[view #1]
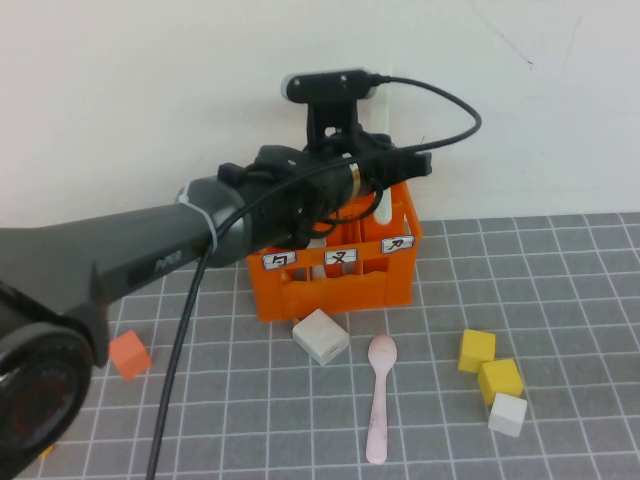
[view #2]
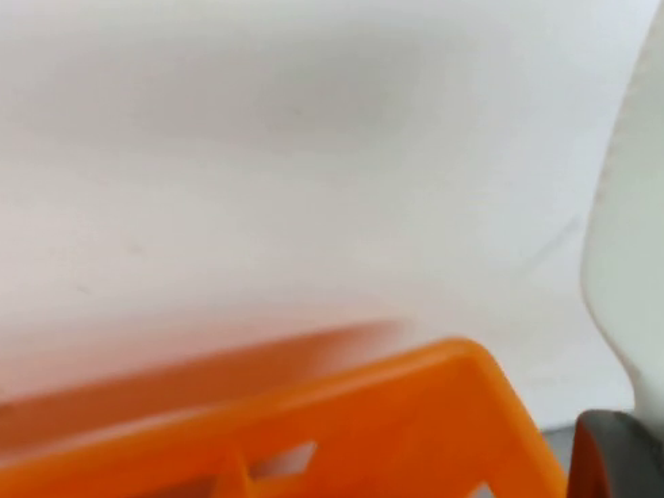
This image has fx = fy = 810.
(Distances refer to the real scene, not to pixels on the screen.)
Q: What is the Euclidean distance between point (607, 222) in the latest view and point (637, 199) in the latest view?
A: ~0.5 centimeters
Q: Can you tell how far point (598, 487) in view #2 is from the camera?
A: ~9.4 centimeters
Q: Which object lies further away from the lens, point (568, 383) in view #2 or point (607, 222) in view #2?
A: Point (568, 383) in view #2
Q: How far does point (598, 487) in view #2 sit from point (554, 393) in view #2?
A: ~33.8 centimeters
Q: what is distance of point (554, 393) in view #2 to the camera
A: ~41.9 centimeters
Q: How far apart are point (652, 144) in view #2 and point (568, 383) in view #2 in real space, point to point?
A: ~32.1 centimeters
